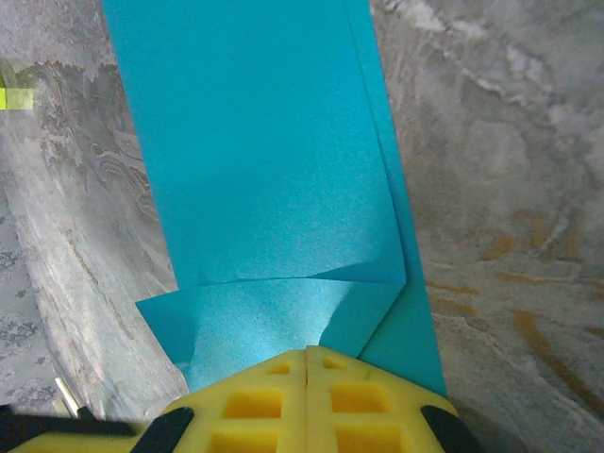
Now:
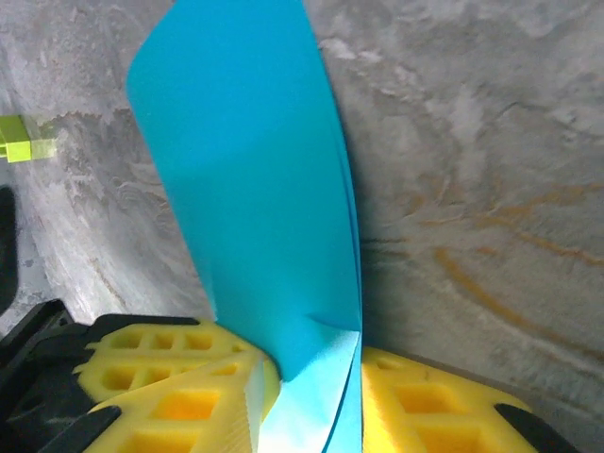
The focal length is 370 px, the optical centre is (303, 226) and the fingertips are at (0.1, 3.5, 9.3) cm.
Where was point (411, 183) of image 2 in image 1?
[501, 220]
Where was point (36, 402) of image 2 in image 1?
out of view
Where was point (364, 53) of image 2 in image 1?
[460, 24]
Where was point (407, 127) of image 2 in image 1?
[510, 141]
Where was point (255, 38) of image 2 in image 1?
out of view
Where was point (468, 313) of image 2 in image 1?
[553, 406]
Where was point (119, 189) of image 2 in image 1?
[99, 158]
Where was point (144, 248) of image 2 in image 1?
[123, 230]
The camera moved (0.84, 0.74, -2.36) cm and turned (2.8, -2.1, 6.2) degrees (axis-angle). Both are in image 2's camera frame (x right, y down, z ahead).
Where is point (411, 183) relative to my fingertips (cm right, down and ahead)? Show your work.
Match in image 1: (501, 220)
Lens distortion: small
With the camera's turn undone = (501, 220) rotated by (-2.8, 2.1, -6.2) degrees = (518, 216)
Shift in x = 518 - 411 = 107 px
Pixels from centre = 518 - 303 = 215 px
Depth = (focal length * move right - pixels from centre * move ahead) / shift = (370 * 0.84 - 215 * (-2.36)) / 107 = (310.8 - (-507.4)) / 107 = 818.2 / 107 = 7.6 cm
Right of the camera = (x - centre x) * depth / focal length = (411 - 303) * 7.6 / 370 = 2.2 cm
Down from the camera = (y - centre y) * depth / focal length = (183 - 226) * 7.6 / 370 = -0.9 cm
From the fingertips = (right, down, depth) - fingertips = (2.2, -0.9, 7.6) - (0.1, 3.5, 9.3) = (2.1, -4.4, -1.7) cm
Between the fingers? no
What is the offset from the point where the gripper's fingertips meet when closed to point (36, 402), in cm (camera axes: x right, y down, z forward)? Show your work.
Match in image 1: out of view, so can't triangulate
Estimated depth: about 11.0 cm
Right of the camera = (x - centre x) * depth / focal length = (36 - 303) * 11.0 / 370 = -7.9 cm
Down from the camera = (y - centre y) * depth / focal length = (402 - 226) * 11.0 / 370 = 5.2 cm
From the fingertips = (right, down, depth) - fingertips = (-7.9, 5.2, 11.0) - (0.1, 3.5, 9.3) = (-8.0, 1.7, 1.7) cm
Between the fingers? no
